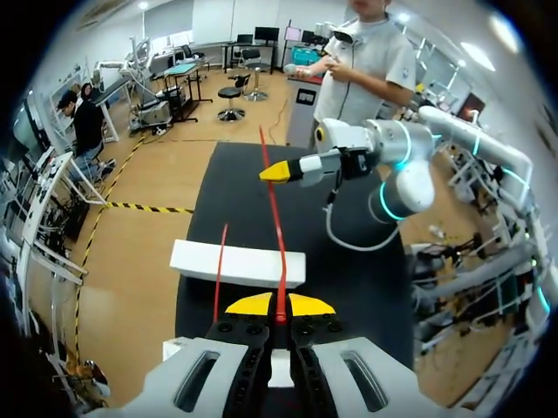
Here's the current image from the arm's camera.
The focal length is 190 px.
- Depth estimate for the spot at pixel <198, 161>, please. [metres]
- roughly 1.618 m
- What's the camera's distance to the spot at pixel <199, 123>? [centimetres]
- roughly 195.5 cm
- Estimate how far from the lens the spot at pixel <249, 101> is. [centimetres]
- roughly 238.0 cm
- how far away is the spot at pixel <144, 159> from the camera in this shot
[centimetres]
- roughly 155.5 cm
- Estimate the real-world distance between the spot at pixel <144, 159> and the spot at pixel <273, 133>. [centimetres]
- roughly 152.2 cm
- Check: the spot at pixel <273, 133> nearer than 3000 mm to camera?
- yes
